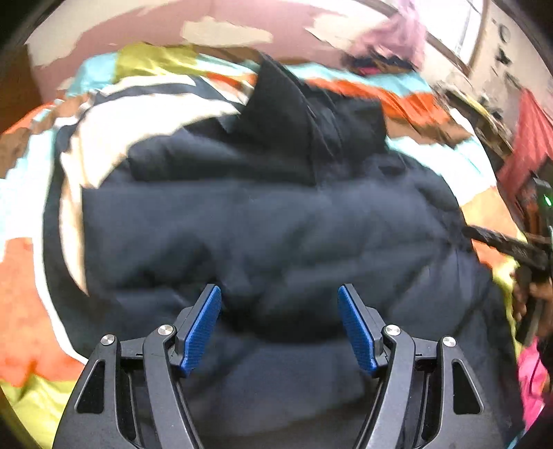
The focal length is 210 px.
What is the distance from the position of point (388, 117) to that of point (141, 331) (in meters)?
0.707

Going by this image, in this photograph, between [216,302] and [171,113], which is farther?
[171,113]

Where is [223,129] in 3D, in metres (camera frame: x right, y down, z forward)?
(-0.057, -0.107, 0.198)

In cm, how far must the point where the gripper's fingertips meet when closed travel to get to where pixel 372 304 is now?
7.2

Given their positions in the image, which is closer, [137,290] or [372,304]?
[137,290]

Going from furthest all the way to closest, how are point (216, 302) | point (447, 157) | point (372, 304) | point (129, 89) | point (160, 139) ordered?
point (447, 157)
point (129, 89)
point (160, 139)
point (372, 304)
point (216, 302)

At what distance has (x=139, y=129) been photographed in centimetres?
20.9

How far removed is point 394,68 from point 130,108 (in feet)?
3.326

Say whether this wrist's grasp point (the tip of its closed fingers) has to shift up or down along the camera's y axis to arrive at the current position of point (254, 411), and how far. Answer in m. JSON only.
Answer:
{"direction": "down", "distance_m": 0.073}

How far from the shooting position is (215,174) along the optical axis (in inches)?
7.13

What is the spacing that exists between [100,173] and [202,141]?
0.139 m

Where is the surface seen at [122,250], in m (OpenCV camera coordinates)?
(-0.107, 0.013, 0.117)

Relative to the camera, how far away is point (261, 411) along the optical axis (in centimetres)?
9.3

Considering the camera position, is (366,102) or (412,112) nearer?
(366,102)

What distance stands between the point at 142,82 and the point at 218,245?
340mm

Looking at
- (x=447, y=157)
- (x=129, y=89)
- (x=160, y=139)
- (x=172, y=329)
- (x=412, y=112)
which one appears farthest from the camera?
(x=412, y=112)

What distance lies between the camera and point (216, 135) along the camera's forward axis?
0.195 meters

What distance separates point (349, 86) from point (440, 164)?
36.3 cm

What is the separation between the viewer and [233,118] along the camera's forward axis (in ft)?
0.652

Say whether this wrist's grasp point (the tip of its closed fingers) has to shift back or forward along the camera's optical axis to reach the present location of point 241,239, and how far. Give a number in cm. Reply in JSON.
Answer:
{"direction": "forward", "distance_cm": 2.5}

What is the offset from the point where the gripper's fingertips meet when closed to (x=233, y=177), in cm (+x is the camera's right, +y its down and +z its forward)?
(-4.0, -8.5, 5.7)

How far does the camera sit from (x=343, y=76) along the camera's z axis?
1.801ft

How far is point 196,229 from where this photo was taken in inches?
5.89

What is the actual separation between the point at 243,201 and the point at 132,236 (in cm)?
9.6

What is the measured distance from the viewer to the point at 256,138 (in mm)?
203

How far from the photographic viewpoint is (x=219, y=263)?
14.2 cm

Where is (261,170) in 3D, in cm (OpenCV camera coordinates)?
(-1.5, -5.9, 19.8)
